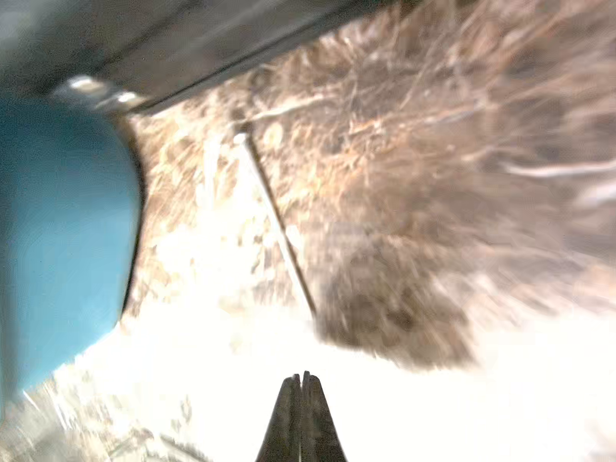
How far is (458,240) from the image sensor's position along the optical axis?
0.266ft

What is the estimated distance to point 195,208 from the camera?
121 millimetres

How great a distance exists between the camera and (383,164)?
0.09 meters

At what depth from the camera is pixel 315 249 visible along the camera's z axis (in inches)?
3.96

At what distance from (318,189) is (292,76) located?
3.8 cm

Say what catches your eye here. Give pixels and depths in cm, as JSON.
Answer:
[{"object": "storage box", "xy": [51, 224], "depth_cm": 9.1}]

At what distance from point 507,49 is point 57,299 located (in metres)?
0.17

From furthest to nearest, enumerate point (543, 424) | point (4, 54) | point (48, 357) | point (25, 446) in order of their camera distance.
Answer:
point (25, 446) → point (48, 357) → point (543, 424) → point (4, 54)

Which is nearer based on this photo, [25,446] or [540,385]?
[540,385]

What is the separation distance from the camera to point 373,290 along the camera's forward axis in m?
0.10

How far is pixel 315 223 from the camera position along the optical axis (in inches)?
3.88

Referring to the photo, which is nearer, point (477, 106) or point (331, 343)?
point (477, 106)

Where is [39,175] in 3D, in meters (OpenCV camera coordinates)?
(-0.092, -0.018, 0.085)

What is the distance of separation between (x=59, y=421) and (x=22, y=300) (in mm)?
270

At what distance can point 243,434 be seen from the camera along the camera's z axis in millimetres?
65

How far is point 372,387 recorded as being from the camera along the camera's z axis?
0.10m

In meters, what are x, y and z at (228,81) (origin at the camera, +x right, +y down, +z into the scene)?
(-0.031, -0.054, 0.101)

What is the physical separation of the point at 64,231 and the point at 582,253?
16.8cm
